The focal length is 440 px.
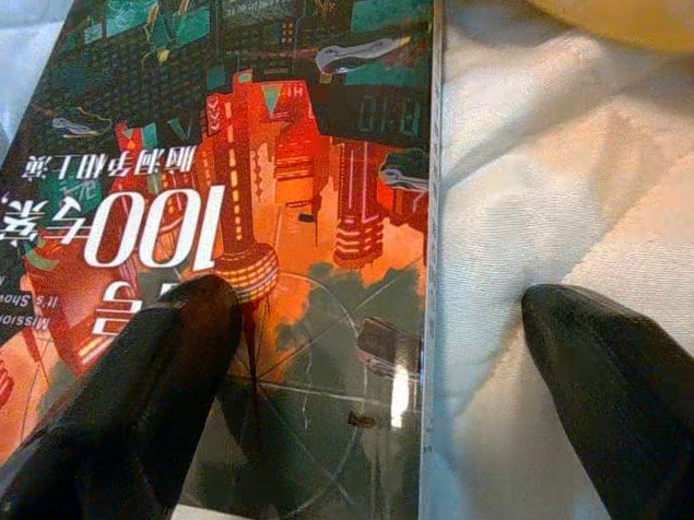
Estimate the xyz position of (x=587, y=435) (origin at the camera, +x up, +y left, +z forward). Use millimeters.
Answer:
(-31, -42, 78)

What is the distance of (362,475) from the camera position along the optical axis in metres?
0.087

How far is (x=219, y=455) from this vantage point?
0.317 ft

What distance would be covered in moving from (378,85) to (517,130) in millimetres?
38

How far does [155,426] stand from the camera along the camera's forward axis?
64 millimetres

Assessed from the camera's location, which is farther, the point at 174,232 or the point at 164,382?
the point at 174,232

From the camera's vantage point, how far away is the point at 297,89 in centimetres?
12.3

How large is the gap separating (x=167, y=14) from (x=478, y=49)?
10.1 cm

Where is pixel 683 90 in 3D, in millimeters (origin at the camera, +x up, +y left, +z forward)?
(42, -84, 109)

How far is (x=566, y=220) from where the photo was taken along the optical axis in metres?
0.105

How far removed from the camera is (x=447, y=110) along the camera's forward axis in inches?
4.67

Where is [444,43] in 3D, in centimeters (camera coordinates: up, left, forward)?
(6.3, -2.8, 12.7)

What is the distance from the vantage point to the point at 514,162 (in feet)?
0.369

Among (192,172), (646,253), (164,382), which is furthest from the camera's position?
(192,172)

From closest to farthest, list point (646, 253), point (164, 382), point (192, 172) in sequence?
1. point (164, 382)
2. point (646, 253)
3. point (192, 172)

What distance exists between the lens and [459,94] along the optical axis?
0.120 meters

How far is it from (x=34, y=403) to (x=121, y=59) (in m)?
0.107

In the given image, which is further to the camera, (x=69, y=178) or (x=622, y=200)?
(x=69, y=178)

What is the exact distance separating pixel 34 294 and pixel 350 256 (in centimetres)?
8.9

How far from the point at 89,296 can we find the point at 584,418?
0.390 feet

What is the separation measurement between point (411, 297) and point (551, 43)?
0.259 ft

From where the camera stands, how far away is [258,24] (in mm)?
133

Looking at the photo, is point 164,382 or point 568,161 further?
point 568,161
